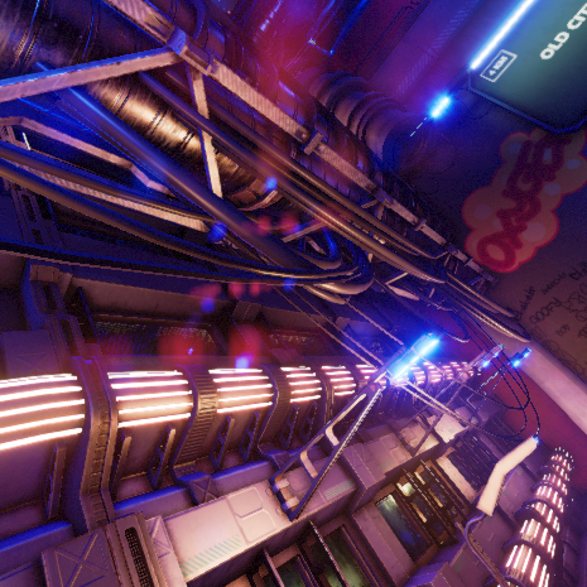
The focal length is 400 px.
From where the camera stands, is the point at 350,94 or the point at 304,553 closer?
the point at 304,553

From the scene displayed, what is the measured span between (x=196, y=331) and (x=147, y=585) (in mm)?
5766

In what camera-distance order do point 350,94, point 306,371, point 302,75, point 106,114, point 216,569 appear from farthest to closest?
point 302,75, point 350,94, point 306,371, point 216,569, point 106,114

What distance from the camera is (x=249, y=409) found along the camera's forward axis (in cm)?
668

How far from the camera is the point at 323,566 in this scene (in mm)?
6205

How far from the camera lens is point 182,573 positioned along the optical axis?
424 centimetres

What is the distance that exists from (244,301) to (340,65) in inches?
1445

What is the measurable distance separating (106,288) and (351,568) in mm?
6291

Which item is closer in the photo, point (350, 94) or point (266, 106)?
point (266, 106)

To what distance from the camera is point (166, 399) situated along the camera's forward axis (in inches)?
207

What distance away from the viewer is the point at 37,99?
12.4 ft

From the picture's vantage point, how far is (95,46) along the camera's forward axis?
3676 mm

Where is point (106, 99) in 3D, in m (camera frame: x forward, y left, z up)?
(4.03, 2.02, 2.10)

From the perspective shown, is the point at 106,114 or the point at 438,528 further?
the point at 438,528

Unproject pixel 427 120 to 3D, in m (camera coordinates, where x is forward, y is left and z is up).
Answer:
(15.67, -5.12, 6.76)

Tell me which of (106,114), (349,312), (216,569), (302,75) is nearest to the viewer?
(106,114)

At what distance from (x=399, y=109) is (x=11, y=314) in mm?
19176

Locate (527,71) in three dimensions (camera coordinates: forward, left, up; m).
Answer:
(18.68, -10.57, 10.22)

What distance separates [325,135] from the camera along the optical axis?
33.1 ft

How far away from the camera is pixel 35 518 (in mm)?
4182

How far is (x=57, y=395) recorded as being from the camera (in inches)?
165

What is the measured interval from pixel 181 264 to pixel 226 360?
294 cm

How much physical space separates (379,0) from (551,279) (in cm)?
3255
